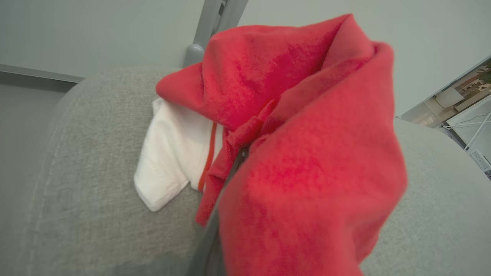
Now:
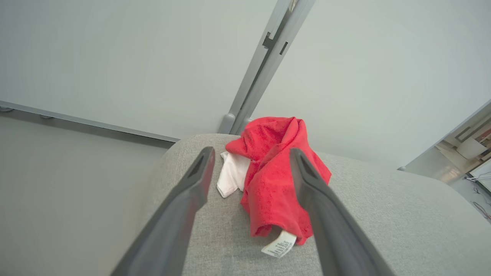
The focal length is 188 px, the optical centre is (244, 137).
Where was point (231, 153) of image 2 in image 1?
[167, 102]
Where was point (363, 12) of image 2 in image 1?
out of view
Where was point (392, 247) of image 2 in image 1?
[440, 241]
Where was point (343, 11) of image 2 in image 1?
out of view
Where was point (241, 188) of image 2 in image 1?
[194, 182]
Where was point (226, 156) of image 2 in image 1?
[158, 108]
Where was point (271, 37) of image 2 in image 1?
out of view
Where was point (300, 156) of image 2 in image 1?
moved
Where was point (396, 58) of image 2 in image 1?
out of view
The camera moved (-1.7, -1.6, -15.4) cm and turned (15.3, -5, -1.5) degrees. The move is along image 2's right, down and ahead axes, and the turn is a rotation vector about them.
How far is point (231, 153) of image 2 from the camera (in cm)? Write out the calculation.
In image 1: (167, 102)
Lens distortion: small
Without the rotation = (167, 102) rotated by (-15.3, 5, 1.5) degrees = (187, 151)
Shift in x = 187 - 231 = -44 px
Pixels from centre = 187 - 244 = -57 px
Depth = (focal length * move right - pixels from centre * move ahead) / shift = (188 * (-1.7) - (-57) * (-15.4)) / (-44) = (-319.6 - 877.8) / (-44) = -1197.4 / (-44) = 27.2 cm
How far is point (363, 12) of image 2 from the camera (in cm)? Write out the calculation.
In image 1: out of view, so can't triangulate
Estimated depth: about 48.0 cm
